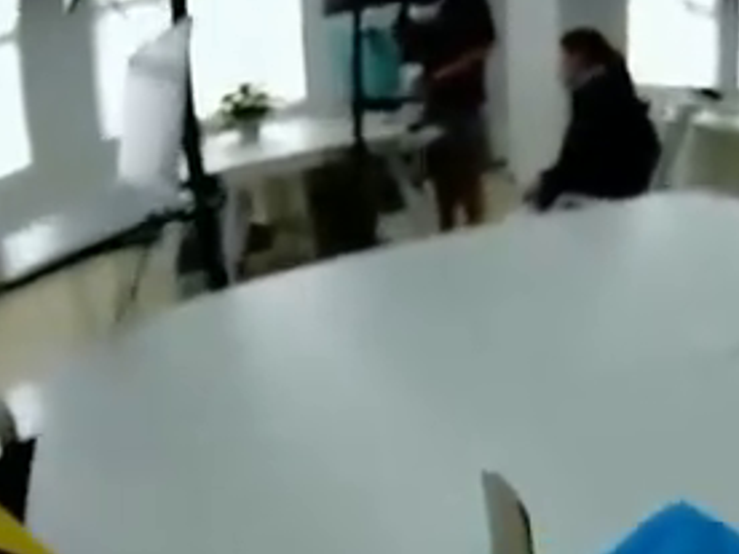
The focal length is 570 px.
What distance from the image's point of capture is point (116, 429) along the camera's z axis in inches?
17.72

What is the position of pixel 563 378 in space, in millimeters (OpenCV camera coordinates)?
(154, 81, 429)

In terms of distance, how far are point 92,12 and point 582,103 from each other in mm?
3469

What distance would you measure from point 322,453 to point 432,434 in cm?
7.9

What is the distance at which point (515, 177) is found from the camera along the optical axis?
4181mm

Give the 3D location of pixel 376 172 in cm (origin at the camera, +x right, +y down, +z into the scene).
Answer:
(1.7, -43.2, 234.7)

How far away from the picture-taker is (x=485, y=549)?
280mm

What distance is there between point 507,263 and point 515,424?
33.1 cm

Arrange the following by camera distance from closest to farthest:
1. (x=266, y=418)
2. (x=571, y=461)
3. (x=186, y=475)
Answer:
(x=571, y=461)
(x=186, y=475)
(x=266, y=418)

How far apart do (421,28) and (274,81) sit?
190.2 centimetres

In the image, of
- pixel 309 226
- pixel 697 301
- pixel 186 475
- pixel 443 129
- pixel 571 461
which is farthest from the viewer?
pixel 309 226

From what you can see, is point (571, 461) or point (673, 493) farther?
point (571, 461)

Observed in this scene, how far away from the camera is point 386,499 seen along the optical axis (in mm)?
332

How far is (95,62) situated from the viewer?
351.8 cm

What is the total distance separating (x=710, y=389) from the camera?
38.1 centimetres

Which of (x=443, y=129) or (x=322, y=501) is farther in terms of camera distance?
(x=443, y=129)

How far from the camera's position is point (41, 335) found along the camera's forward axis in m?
2.79

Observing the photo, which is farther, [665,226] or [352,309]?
[665,226]

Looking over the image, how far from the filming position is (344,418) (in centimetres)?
42.3

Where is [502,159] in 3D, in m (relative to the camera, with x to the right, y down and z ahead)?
(0.996, -0.931, 4.287)

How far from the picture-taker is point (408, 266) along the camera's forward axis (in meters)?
0.72

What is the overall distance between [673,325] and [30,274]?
0.73m

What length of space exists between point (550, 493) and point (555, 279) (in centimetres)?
35.6
